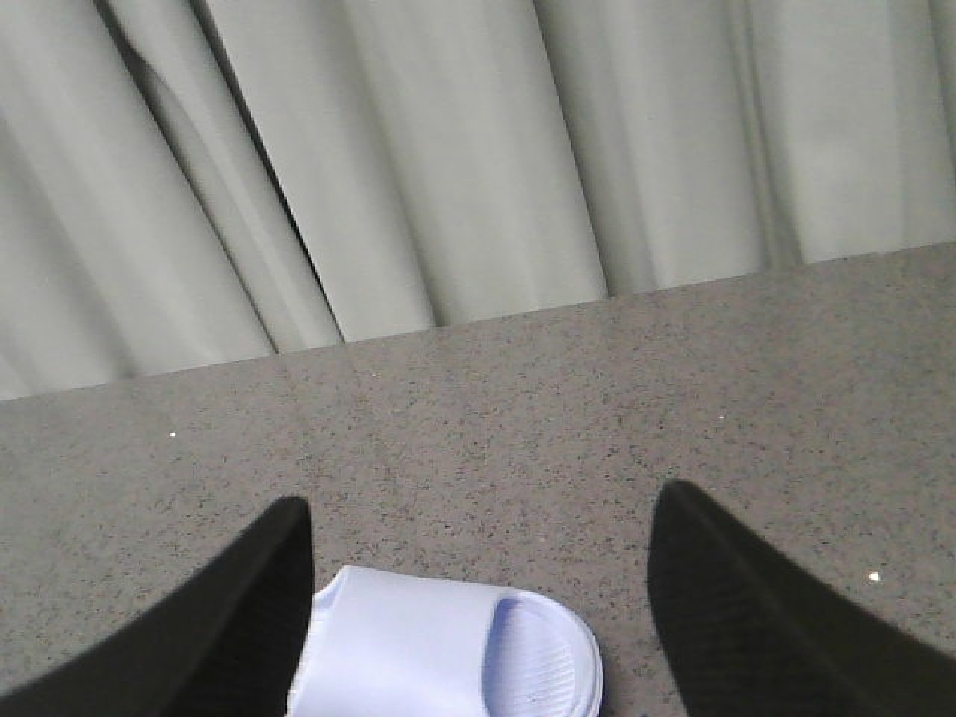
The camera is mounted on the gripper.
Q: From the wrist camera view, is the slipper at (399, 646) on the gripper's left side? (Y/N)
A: Y.
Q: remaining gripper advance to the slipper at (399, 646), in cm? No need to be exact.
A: About 16 cm.
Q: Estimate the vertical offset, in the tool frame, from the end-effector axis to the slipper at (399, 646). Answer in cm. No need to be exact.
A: Down by 17 cm.
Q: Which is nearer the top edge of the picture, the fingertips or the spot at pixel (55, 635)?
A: The fingertips.
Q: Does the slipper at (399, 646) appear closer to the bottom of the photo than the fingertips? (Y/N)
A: Y.
